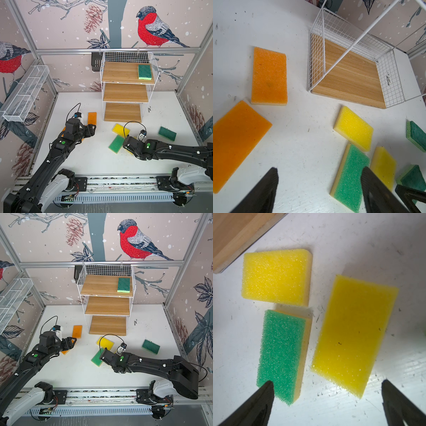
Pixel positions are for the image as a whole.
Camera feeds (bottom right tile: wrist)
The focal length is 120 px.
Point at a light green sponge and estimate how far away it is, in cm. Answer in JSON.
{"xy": [283, 353], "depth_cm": 16.8}
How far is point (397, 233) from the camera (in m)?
0.131
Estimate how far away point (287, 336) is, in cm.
16.5
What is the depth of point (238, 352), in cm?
23.4
